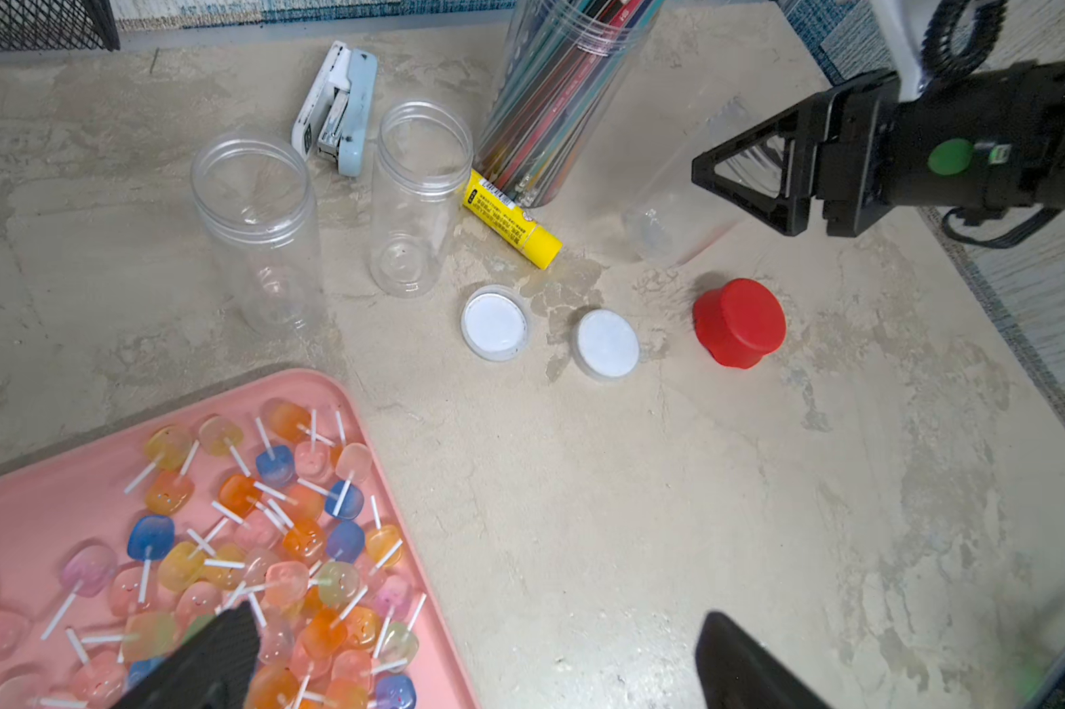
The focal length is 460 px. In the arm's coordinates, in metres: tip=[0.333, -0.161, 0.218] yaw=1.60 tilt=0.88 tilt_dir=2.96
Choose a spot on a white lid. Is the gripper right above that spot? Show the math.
White lid: pixel (605, 337)
Going straight down, the gripper lands at: (399, 595)
Offset right in the picture ≈ 0.148 m
Offset up in the picture ≈ 0.171 m
Picture right, in the arm's axes = (cos(yaw), sin(yaw)) = (cos(1.60), sin(1.60)) = (-0.029, 1.000)
Picture up, in the arm's axes = (-sin(yaw), cos(yaw)) = (-1.000, -0.029)
Move = offset right * picture right + offset up * picture up = 0.148 * (-0.029, 1.000) + 0.171 * (-1.000, -0.029) = (-0.175, 0.143) m
Target = tip + move = (0.333, -0.161) + (-0.175, 0.143) = (0.158, -0.018) m
Length of the move = sqrt((-0.175)^2 + 0.143^2) = 0.226 m
Lined up (within 0.02 m)? 0.226 >= 0.02, so no
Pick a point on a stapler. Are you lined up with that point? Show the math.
Stapler: pixel (334, 114)
Going straight down, the gripper lands at: (399, 595)
Offset right in the picture ≈ -0.068 m
Offset up in the picture ≈ 0.305 m
Picture right, in the arm's axes = (cos(yaw), sin(yaw)) = (cos(1.60), sin(1.60)) = (-0.029, 1.000)
Picture up, in the arm's axes = (-sin(yaw), cos(yaw)) = (-1.000, -0.029)
Move = offset right * picture right + offset up * picture up = -0.068 * (-0.029, 1.000) + 0.305 * (-1.000, -0.029) = (-0.303, -0.077) m
Target = tip + move = (0.333, -0.161) + (-0.303, -0.077) = (0.030, -0.238) m
Length of the move = sqrt((-0.303)^2 + (-0.077)^2) = 0.313 m
Lined up (within 0.02 m)? 0.313 >= 0.02, so no
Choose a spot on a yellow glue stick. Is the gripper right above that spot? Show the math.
Yellow glue stick: pixel (488, 201)
Going straight down, the gripper lands at: (399, 595)
Offset right in the picture ≈ 0.051 m
Offset up in the picture ≈ 0.262 m
Picture right, in the arm's axes = (cos(yaw), sin(yaw)) = (cos(1.60), sin(1.60)) = (-0.029, 1.000)
Picture up, in the arm's axes = (-sin(yaw), cos(yaw)) = (-1.000, -0.029)
Move = offset right * picture right + offset up * picture up = 0.051 * (-0.029, 1.000) + 0.262 * (-1.000, -0.029) = (-0.263, 0.043) m
Target = tip + move = (0.333, -0.161) + (-0.263, 0.043) = (0.070, -0.118) m
Length of the move = sqrt((-0.263)^2 + 0.043^2) = 0.266 m
Lined up (within 0.02 m)? 0.266 >= 0.02, so no
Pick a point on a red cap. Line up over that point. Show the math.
Red cap: pixel (741, 326)
Going straight down, the gripper lands at: (399, 595)
Offset right in the picture ≈ 0.266 m
Offset up in the picture ≈ 0.186 m
Picture right, in the arm's axes = (cos(yaw), sin(yaw)) = (cos(1.60), sin(1.60)) = (-0.029, 1.000)
Picture up, in the arm's axes = (-sin(yaw), cos(yaw)) = (-1.000, -0.029)
Move = offset right * picture right + offset up * picture up = 0.266 * (-0.029, 1.000) + 0.186 * (-1.000, -0.029) = (-0.194, 0.261) m
Target = tip + move = (0.333, -0.161) + (-0.194, 0.261) = (0.139, 0.100) m
Length of the move = sqrt((-0.194)^2 + 0.261^2) = 0.325 m
Lined up before moving (within 0.02 m)? 0.325 >= 0.02, so no
